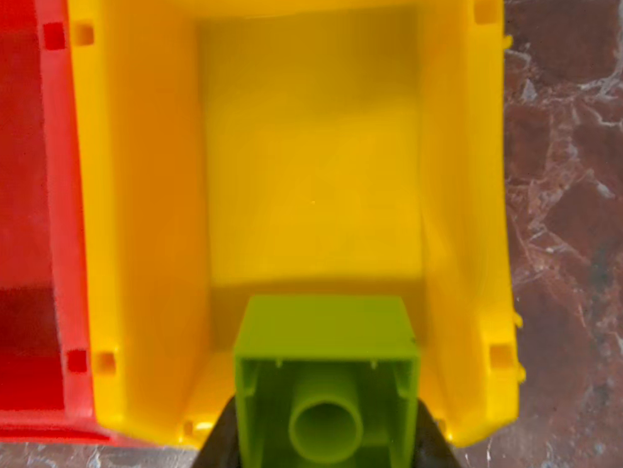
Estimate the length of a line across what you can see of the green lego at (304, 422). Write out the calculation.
Actual span ≈ 3.0 cm
Edge pixels: (238, 422), (415, 422)
Apparent span = 415 - 238 = 177 px
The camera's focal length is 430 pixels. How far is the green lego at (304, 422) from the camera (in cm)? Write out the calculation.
Distance from the camera = focal length × actual span / apparent span = 430 × 3.0 / 177 = 7.3 cm
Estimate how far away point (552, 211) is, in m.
0.191
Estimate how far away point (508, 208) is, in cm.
19.1
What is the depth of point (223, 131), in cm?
19.4
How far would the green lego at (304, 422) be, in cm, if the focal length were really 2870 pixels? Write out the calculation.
Distance from the camera = focal length × actual span / apparent span = 2870 × 3.0 / 177 = 48.6 cm
